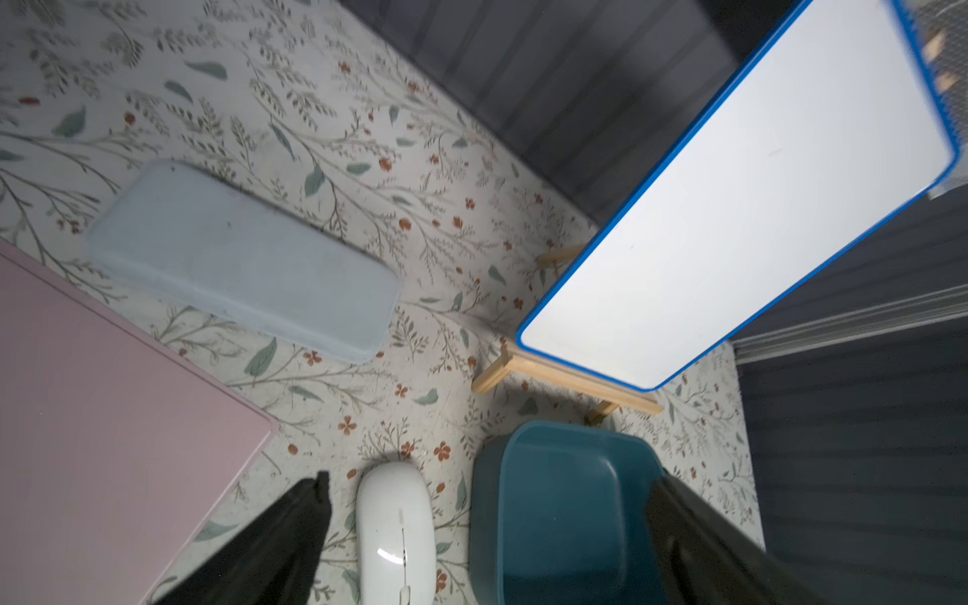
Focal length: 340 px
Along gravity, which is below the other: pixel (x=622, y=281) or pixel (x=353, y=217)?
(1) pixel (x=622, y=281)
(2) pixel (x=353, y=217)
2
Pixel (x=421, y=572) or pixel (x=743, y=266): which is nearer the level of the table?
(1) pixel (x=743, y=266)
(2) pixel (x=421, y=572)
2
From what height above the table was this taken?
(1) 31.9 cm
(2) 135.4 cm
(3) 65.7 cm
1
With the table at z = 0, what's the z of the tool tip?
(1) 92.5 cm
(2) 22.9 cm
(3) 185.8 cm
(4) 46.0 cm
2
